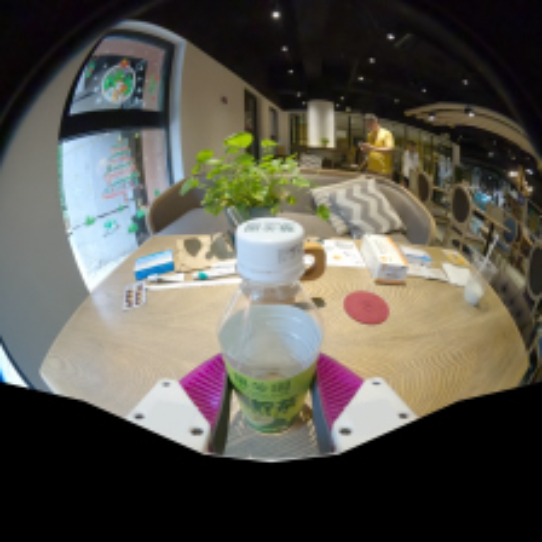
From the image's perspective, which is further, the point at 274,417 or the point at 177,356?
the point at 177,356

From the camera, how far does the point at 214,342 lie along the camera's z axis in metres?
0.30

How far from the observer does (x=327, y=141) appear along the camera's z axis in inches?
167.82

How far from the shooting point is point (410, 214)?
1127mm

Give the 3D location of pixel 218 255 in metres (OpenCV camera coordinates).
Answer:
(-0.130, -0.036, 0.505)

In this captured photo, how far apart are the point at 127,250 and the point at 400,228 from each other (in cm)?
186.0

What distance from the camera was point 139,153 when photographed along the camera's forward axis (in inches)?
45.19

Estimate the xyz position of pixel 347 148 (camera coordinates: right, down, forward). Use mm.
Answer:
(2161, -3493, 5097)

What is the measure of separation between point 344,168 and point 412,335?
5.14m

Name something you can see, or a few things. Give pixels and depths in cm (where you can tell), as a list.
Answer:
- white cap (269, 250): 7.6 cm
- framed poster (114, 83)
- round wooden worktop (146, 339): 28.8 cm
- clear plastic water bottle (272, 339)
- small red round coaster (366, 308): 35.5 cm
- green leafy plant (243, 175): 45.5 cm

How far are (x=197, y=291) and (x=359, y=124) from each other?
6572 millimetres

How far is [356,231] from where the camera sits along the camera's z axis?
1.16 meters

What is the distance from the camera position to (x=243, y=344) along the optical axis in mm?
91

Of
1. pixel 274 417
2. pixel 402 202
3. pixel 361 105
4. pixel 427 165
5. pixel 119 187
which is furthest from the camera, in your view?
pixel 427 165

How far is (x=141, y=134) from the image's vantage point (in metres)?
1.09

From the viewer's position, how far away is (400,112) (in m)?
3.79

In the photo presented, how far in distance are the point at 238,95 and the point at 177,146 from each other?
1940 millimetres

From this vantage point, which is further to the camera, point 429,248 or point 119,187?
point 119,187
